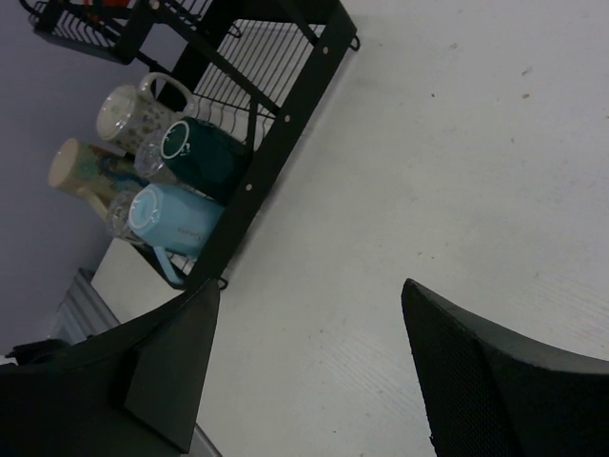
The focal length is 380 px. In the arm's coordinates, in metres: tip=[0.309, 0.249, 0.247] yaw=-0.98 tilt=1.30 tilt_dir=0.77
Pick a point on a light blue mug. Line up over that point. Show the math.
Light blue mug: at (174, 219)
Going straight down, the gripper lands at: (453, 335)
Offset right in the image: about -0.251 m
Offset up in the image: about 0.126 m
Image right, in the arm's axes = (cos(yaw), sin(yaw)) = (cos(-0.98), sin(-0.98)) = (0.557, -0.830)
Image up, in the arm's axes = (-sin(yaw), cos(yaw)) = (0.830, 0.557)
Move = offset right * image right + offset up * image up = -0.251 * (0.557, -0.830) + 0.126 * (0.830, 0.557) = (-0.035, 0.279) m
Goal = tip + move = (0.309, 0.249) + (-0.035, 0.279) = (0.274, 0.528) m
Length of the move = sqrt((-0.035)^2 + 0.279^2) = 0.281 m
Already lined up (within 0.02 m)? 0.281 >= 0.02, so no
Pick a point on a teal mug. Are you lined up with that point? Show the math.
Teal mug: at (210, 161)
Going straight down, the gripper lands at: (453, 335)
Offset right in the image: about -0.211 m
Offset up in the image: about 0.191 m
Image right, in the arm's axes = (cos(yaw), sin(yaw)) = (cos(-0.98), sin(-0.98)) = (0.557, -0.830)
Image up, in the arm's axes = (-sin(yaw), cos(yaw)) = (0.830, 0.557)
Move = offset right * image right + offset up * image up = -0.211 * (0.557, -0.830) + 0.191 * (0.830, 0.557) = (0.041, 0.282) m
Goal = tip + move = (0.309, 0.249) + (0.041, 0.282) = (0.350, 0.531) m
Length of the move = sqrt(0.041^2 + 0.282^2) = 0.285 m
Lined up (within 0.02 m)? 0.285 >= 0.02, so no
